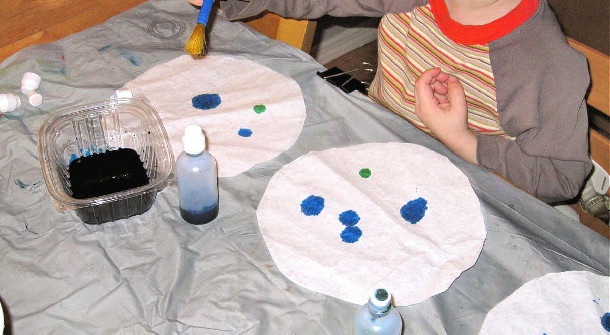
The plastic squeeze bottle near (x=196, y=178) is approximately 4 cm in width.
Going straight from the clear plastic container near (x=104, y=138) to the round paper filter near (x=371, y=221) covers 31 cm.
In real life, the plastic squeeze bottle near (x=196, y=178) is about 10 cm long.
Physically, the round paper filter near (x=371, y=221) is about 24 cm in length.
